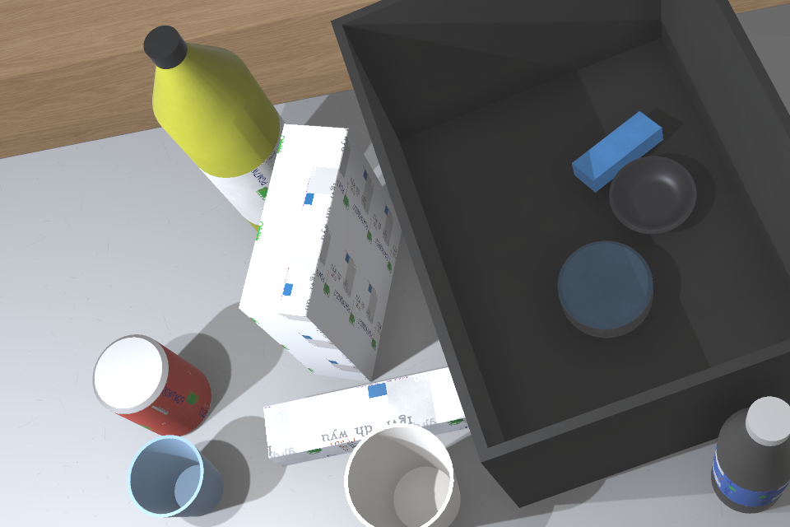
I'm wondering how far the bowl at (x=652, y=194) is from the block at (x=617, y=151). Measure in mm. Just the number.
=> 54
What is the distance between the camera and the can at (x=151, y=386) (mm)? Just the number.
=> 966
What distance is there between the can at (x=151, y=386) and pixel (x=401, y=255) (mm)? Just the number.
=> 275
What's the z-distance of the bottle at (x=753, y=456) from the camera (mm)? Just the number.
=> 767
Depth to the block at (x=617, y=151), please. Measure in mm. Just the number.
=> 1028
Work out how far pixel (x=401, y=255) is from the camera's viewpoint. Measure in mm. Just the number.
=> 1077
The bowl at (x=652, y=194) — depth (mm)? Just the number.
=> 1032
